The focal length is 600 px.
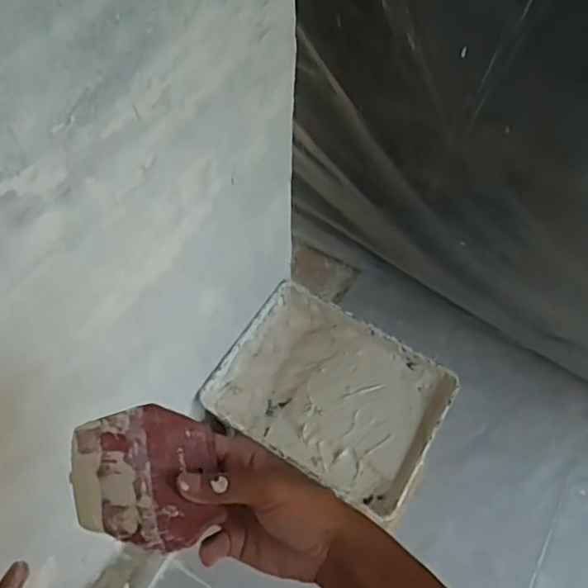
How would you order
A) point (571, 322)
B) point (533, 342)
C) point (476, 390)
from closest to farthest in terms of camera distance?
point (571, 322) < point (533, 342) < point (476, 390)

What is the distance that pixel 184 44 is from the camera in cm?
51.0

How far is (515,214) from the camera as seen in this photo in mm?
922

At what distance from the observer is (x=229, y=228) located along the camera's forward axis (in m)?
0.767

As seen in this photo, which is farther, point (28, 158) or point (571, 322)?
point (571, 322)

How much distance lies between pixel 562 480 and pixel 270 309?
831 mm

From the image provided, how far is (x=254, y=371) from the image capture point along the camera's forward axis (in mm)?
1058

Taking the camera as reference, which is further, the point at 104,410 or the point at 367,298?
the point at 367,298

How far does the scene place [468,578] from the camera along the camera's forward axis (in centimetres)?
126.6

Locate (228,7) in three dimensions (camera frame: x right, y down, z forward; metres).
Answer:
(-0.059, -0.259, 0.541)

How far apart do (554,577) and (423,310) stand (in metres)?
0.664

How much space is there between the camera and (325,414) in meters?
0.974

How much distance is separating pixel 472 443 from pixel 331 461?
0.569 meters

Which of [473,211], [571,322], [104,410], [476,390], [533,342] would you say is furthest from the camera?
[476,390]

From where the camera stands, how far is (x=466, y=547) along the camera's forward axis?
1.293 metres

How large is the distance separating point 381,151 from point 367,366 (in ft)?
1.212

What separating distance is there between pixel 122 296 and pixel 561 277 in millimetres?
747

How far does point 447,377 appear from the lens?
991 millimetres

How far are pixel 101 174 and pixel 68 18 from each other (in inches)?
5.11

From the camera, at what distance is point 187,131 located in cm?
57.0

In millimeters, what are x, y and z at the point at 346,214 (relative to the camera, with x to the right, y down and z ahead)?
(116, -176, 1323)

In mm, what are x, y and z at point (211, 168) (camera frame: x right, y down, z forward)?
(-89, -136, 650)

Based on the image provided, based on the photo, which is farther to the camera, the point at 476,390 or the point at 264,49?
the point at 476,390
